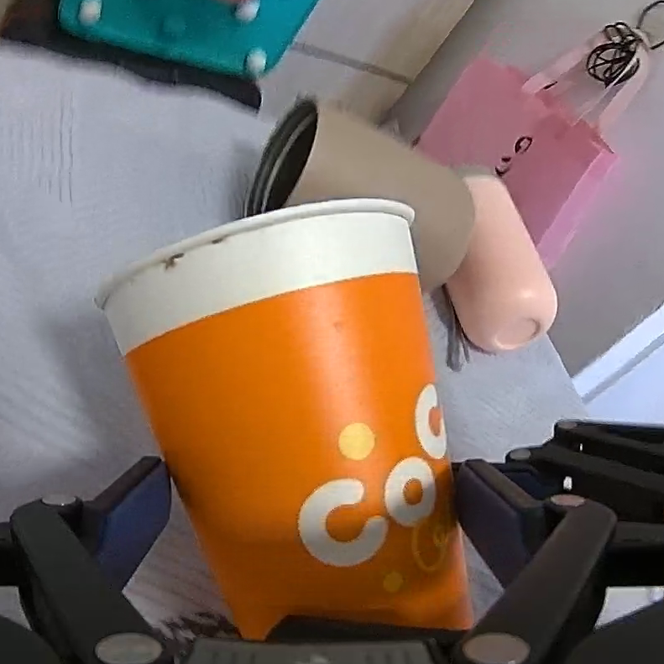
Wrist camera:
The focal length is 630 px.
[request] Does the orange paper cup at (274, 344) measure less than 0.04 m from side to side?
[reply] no
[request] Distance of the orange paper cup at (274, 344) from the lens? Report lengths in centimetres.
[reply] Its depth is about 12.8 cm.
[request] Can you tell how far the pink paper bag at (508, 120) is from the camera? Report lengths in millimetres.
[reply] Approximately 902 mm.
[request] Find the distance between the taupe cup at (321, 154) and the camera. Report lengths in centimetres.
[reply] The depth is 26.8 cm.
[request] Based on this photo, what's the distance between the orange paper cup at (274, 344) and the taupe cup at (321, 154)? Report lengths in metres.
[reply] Just about 0.160 m.
